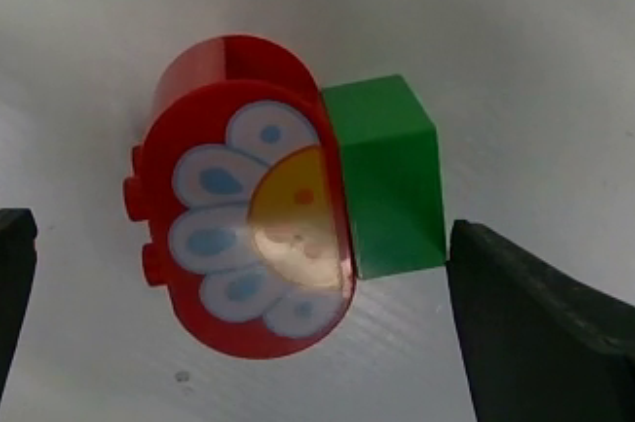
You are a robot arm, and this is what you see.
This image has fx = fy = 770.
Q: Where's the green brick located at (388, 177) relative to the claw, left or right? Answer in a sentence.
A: Relative to the gripper, the green brick located at (388, 177) is on the right.
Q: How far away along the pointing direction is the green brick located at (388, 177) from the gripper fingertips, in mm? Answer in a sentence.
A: Along the gripper's pointing direction, the green brick located at (388, 177) lies ahead of the fingertips by 7 mm.
